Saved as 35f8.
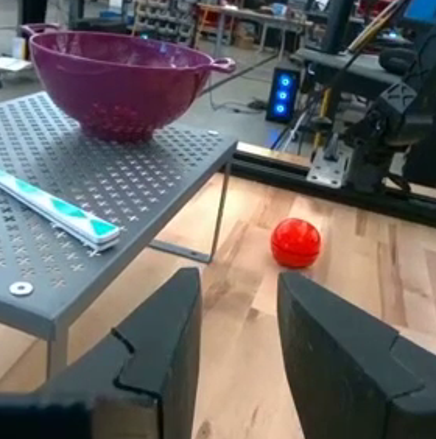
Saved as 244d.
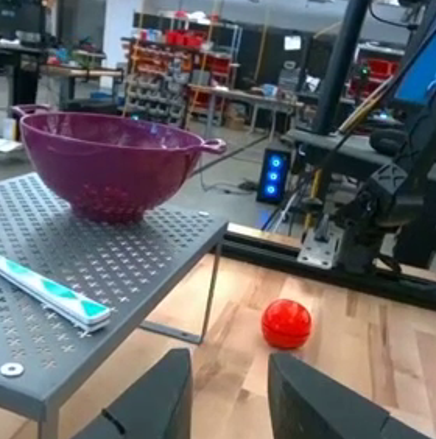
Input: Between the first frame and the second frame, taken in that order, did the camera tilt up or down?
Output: Up.
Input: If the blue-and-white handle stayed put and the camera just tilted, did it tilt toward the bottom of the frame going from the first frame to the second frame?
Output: No.
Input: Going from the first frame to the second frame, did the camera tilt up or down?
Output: Up.
